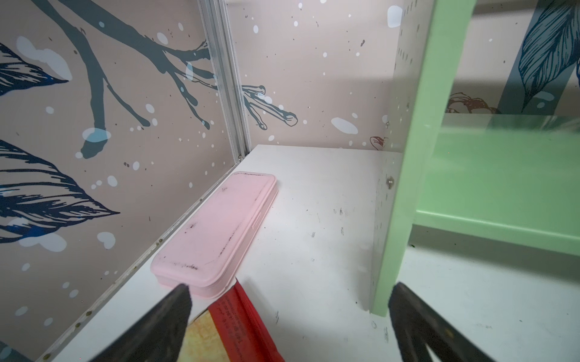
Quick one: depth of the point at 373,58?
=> About 40.4 centimetres.
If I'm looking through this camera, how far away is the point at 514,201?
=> About 11.9 centimetres.
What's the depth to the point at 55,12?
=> About 21.8 centimetres.
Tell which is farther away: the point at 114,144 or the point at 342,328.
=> The point at 114,144.
